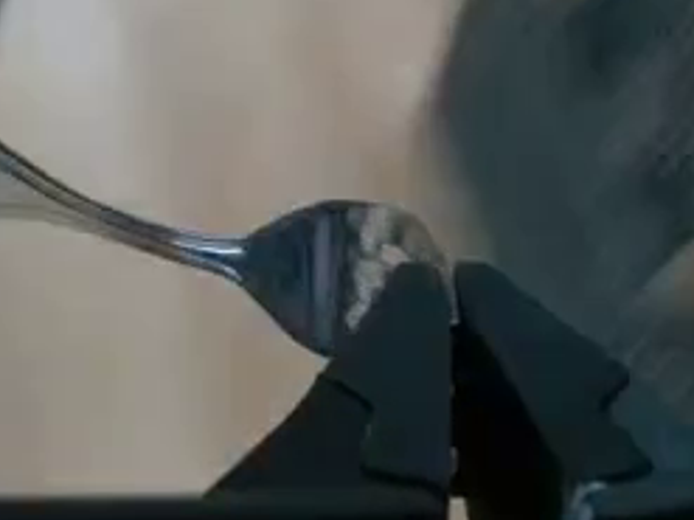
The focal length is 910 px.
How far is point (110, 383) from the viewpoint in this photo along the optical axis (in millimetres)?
384

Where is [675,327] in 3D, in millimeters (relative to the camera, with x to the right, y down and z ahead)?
(106, 21, 297)

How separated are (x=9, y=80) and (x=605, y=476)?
459mm

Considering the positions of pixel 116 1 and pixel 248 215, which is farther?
pixel 116 1

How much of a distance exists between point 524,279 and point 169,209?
17.0 cm

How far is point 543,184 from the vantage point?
37.2 centimetres

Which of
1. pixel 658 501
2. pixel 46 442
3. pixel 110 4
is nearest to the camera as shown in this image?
pixel 658 501

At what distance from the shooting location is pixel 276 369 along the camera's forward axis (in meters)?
0.40

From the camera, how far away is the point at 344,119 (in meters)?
0.50

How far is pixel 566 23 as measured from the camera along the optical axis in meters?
0.36

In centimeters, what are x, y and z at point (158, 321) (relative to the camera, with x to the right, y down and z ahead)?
(-8.2, 2.6, 40.5)

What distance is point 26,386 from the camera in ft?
1.23

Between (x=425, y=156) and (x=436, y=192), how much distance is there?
26mm

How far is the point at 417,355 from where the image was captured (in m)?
0.08

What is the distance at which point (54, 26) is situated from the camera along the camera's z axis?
0.49m

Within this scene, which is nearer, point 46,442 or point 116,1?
point 46,442
